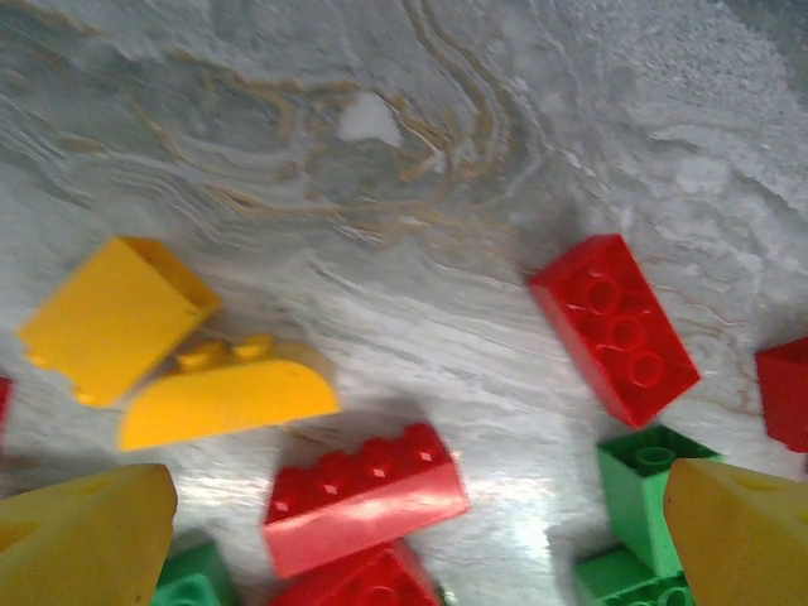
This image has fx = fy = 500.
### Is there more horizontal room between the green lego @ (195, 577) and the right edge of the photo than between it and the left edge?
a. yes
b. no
a. yes

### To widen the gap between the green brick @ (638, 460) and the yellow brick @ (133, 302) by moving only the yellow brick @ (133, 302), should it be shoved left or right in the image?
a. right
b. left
b. left

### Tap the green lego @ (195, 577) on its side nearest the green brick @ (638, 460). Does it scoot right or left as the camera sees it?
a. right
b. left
b. left

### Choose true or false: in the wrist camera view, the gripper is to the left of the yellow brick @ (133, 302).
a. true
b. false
b. false

